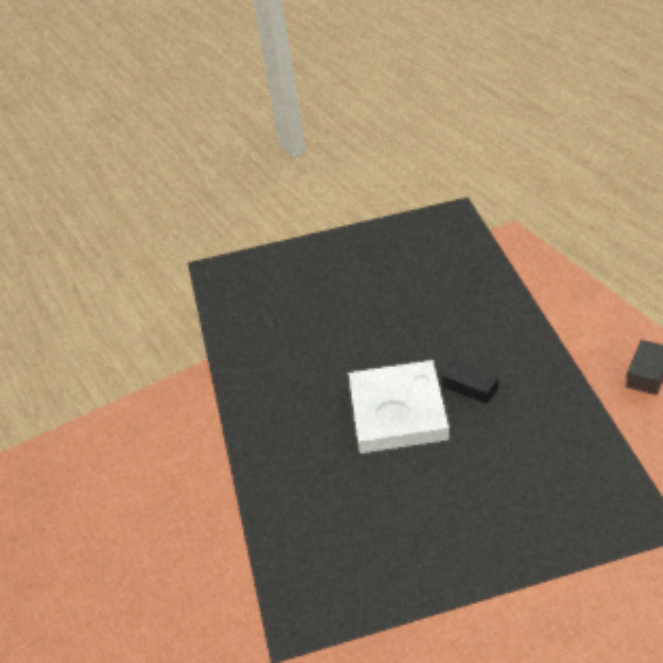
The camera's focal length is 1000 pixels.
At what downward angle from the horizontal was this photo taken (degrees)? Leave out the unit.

41

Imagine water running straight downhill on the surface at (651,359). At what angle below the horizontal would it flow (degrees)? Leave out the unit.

1

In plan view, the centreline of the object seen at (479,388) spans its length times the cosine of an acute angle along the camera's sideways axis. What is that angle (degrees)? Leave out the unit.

36

